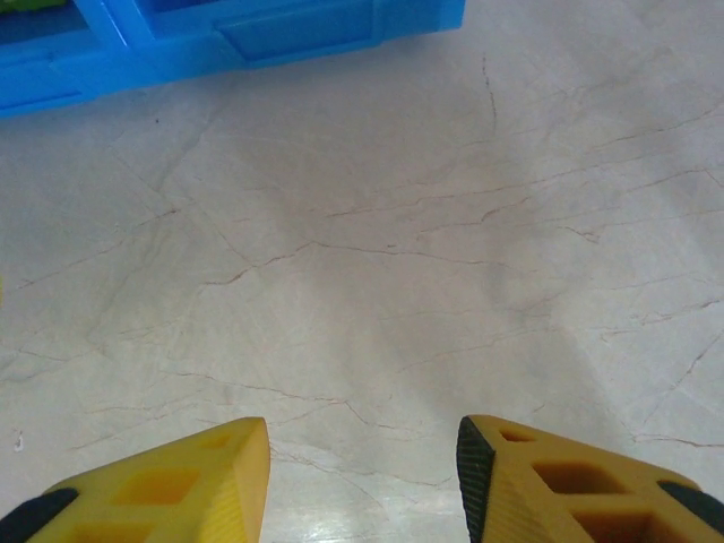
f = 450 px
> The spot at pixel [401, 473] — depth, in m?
0.227 meters from the camera.
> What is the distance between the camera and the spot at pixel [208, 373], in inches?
The spot at pixel [208, 373] sits about 9.5 inches away.
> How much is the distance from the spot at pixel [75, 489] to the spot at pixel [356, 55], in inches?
Somewhere around 9.5 inches.
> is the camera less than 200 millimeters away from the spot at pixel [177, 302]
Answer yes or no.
No.
